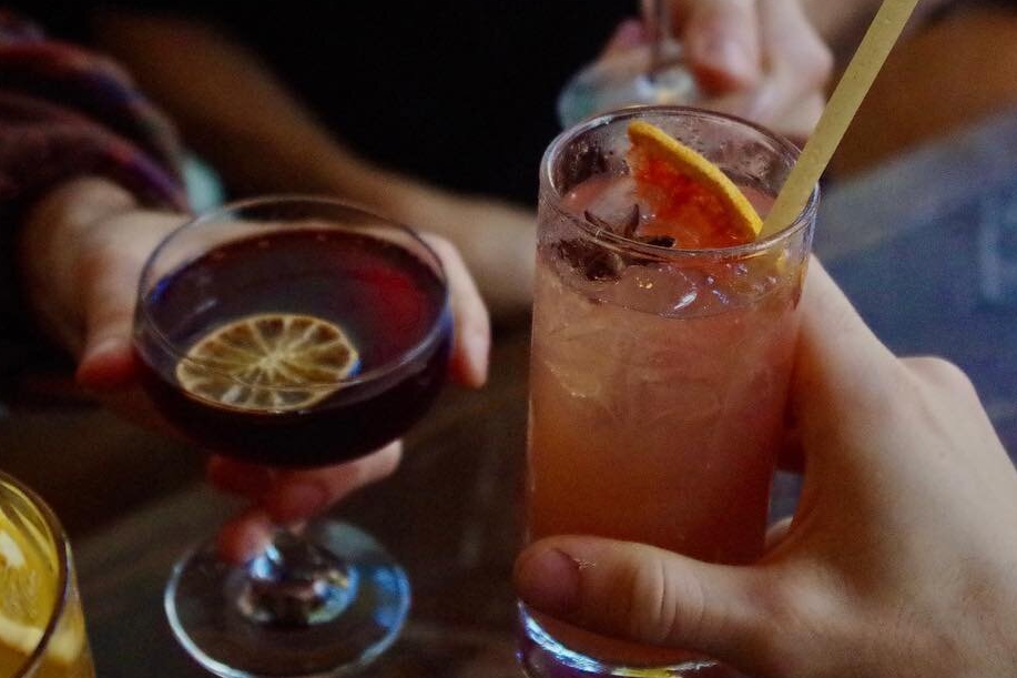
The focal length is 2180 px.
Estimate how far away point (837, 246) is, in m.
0.800
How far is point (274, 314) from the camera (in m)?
0.631
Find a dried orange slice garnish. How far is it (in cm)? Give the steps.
Position in the image: (268, 362)
Endpoints: (178, 373), (355, 353)
Apparent span = √((355 − 178)² + (373 − 353)²) = 178 px
Real span ≈ 5.0 cm
Distance from the camera = focal length × real span / apparent span = 2180 × 5.0 / 178 = 61.2 cm
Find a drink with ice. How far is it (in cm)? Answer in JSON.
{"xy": [653, 386], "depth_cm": 54.4}
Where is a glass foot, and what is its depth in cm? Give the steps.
Position in the image: (290, 607)
Endpoints: (168, 619), (410, 590)
Apparent span = √((410 − 168)² + (619 − 590)²) = 244 px
Real span ≈ 7.3 cm
Distance from the camera = focal length × real span / apparent span = 2180 × 7.3 / 244 = 65.2 cm
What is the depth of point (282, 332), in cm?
62.3
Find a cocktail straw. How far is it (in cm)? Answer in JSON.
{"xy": [854, 82], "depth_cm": 51.8}
